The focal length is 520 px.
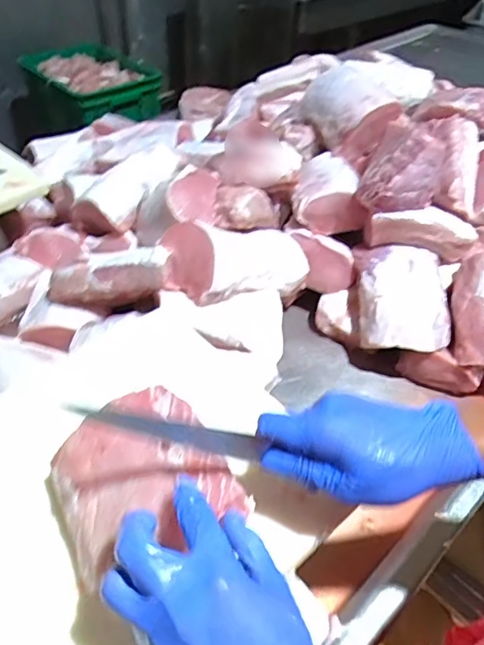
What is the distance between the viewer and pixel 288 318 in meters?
0.861

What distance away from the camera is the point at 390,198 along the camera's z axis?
0.743 m

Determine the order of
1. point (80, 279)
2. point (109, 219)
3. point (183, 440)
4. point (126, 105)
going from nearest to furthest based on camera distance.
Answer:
point (183, 440)
point (80, 279)
point (109, 219)
point (126, 105)

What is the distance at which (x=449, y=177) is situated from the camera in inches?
29.88

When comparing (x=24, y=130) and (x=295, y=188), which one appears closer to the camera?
(x=295, y=188)

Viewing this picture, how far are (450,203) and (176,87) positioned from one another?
2137 mm

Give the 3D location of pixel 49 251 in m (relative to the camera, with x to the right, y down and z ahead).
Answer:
(-0.316, -0.117, 0.848)

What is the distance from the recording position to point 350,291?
2.632 feet

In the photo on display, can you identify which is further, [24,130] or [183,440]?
[24,130]

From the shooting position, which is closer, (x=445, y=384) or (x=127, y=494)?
(x=127, y=494)

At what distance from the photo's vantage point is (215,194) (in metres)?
0.758

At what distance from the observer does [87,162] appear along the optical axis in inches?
39.02

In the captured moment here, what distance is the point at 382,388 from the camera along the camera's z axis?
0.757 meters

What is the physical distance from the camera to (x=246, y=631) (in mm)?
263

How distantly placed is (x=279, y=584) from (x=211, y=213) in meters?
0.538

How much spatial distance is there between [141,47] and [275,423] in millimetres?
2365

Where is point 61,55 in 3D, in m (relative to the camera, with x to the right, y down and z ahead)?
(-0.721, -1.068, 2.072)

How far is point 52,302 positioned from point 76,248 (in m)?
0.124

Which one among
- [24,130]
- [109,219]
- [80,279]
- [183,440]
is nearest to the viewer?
[183,440]

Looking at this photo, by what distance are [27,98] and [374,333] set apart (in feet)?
6.061

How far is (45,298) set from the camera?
2.527ft

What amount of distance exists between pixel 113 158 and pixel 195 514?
2.688ft

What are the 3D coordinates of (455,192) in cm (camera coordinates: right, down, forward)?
(31.4, -19.2, 76.1)
